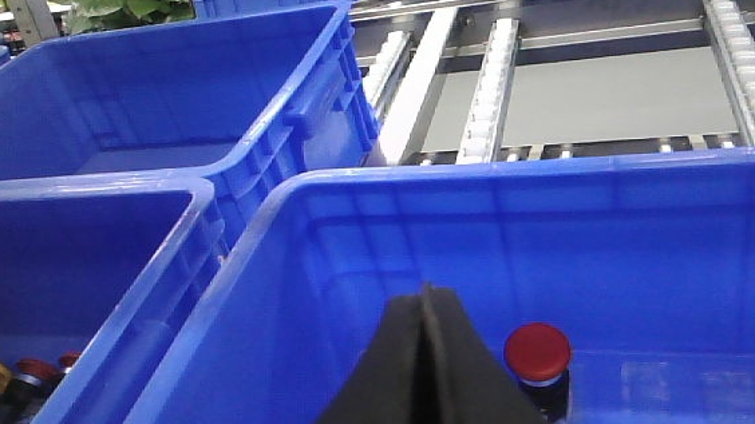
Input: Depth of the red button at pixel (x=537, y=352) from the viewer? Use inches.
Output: 15.2 in
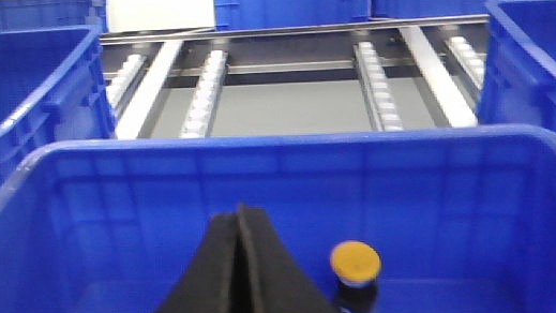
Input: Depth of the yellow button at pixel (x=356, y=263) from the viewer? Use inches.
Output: 16.6 in
